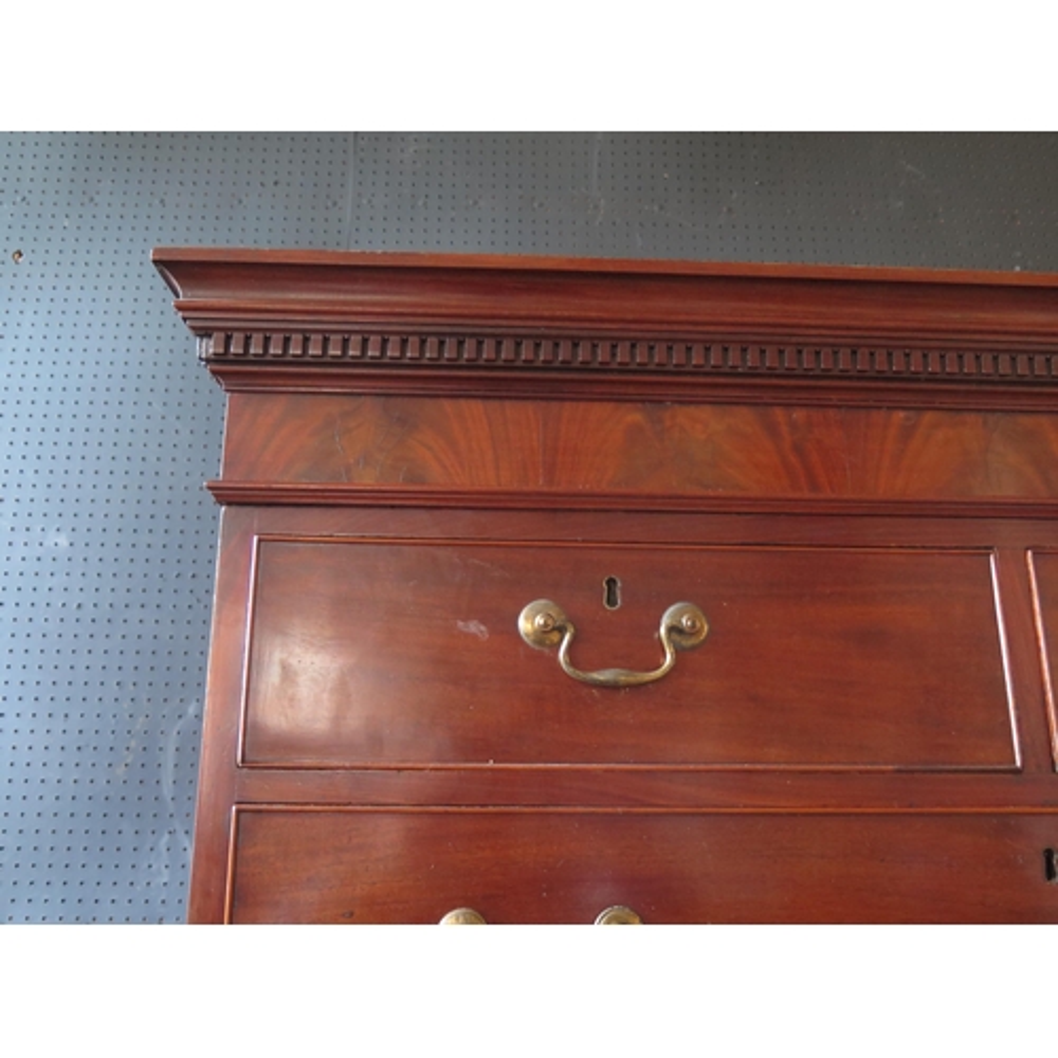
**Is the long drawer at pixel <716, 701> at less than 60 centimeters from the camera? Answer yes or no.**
no

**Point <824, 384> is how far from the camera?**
87.1 centimeters

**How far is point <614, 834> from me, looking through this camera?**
80.3 centimeters

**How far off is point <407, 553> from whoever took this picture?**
83.2 centimeters

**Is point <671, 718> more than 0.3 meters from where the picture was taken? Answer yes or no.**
yes

